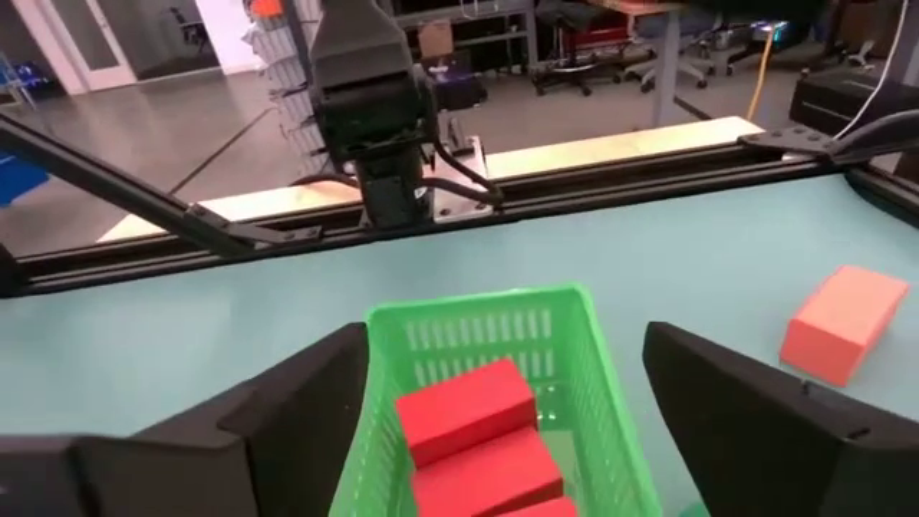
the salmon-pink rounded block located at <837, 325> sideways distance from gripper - Right 17 cm.
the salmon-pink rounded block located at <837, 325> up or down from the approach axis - Down.
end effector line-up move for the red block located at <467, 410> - Left 1 cm, down 7 cm.
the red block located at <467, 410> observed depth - 19 cm.
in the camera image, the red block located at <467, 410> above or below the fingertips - Below.
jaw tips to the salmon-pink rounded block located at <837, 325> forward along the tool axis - 9 cm.
